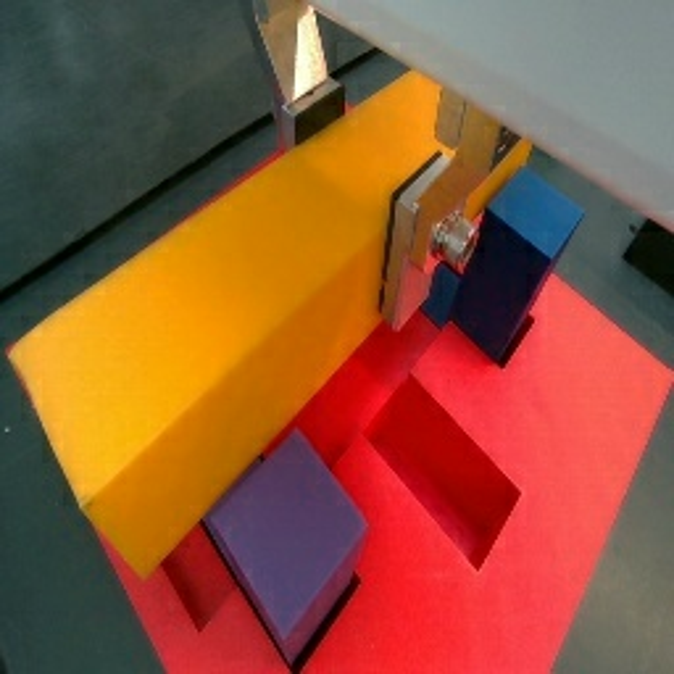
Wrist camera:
Pixel (146,551) and the purple post at (283,538): distance, in cm? -> About 3.3 cm.
Please report the distance between the lens and the purple post at (283,538). In cm, please. -> I'd estimate 10.7 cm.
In the actual world, pixel (467,564) is how far from the blue post at (519,254), in cm? -> Approximately 9.5 cm.
Tell me: pixel (38,72) or pixel (467,564), which is nearer the camera? -> Pixel (467,564) is nearer the lens.
